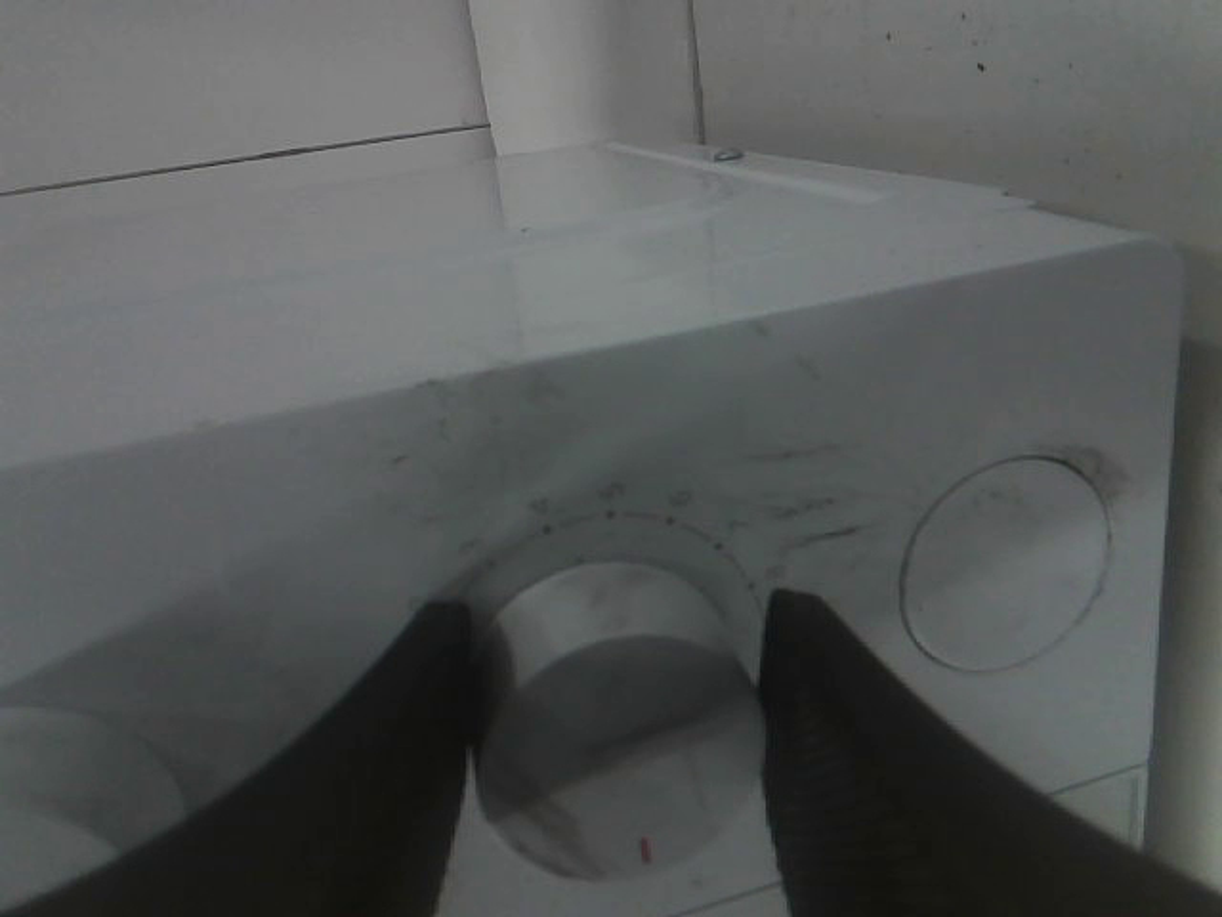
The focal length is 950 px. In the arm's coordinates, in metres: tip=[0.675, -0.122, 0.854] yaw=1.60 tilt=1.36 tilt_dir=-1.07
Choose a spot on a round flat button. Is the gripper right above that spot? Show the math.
Round flat button: pixel (1003, 562)
Spot straight below the gripper: (611, 668)
Gap right in the image ≈ -0.007 m (measured parallel to the ground, though from here the point appears right of the landing spot)
Gap up in the image ≈ -0.009 m (measured parallel to the ground, though from here the point appears above the landing spot)
Image right, in the arm's axes = (cos(yaw), sin(yaw)) = (cos(1.60), sin(1.60)) = (-0.029, 1.000)
Image up, in the arm's axes = (-sin(yaw), cos(yaw)) = (-1.000, -0.029)
Move = gap right × image right + gap up × image up = -0.007 × (-0.029, 1.000) + (-0.009) × (-1.000, -0.029) = (0.009, -0.007) m
Target = tip + move = (0.675, -0.122) + (0.009, -0.007) = (0.684, -0.129) m
Distance to move = √(0.009² + (-0.007)²) = 0.011 m
Lined up (within 0.02 m)? 0.011 < 0.02, so yes
